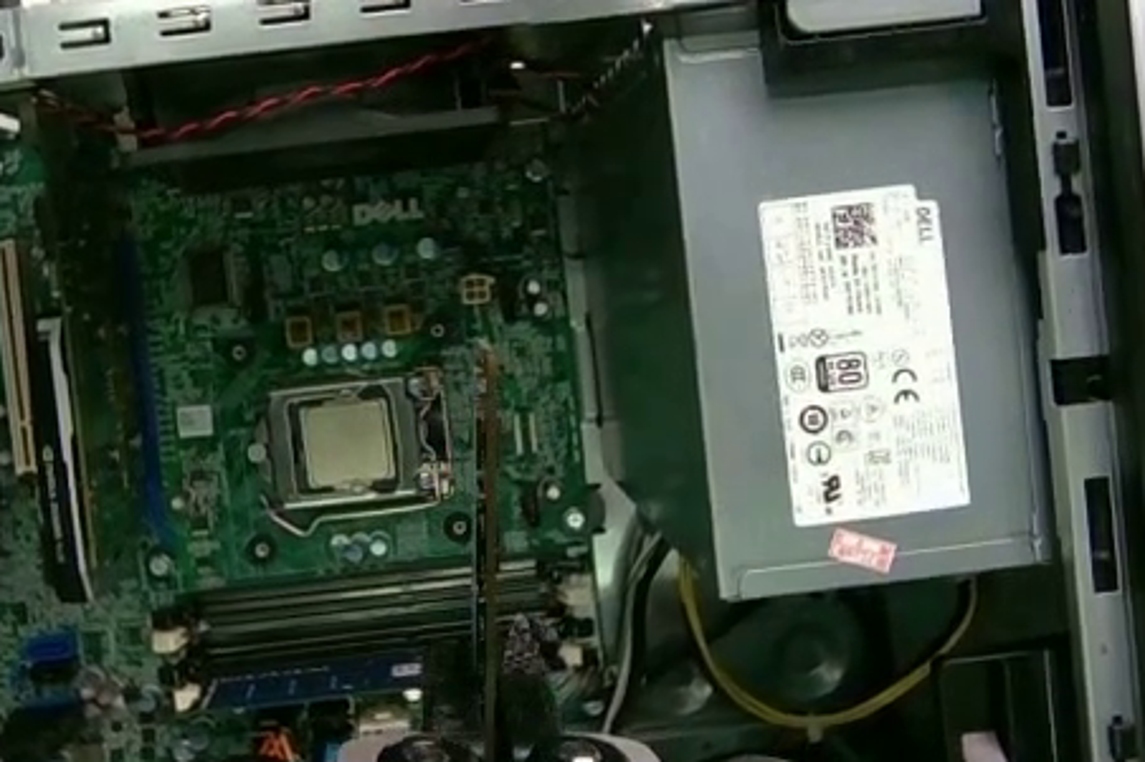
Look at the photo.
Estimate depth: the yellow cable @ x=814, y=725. Close to 331 millimeters.
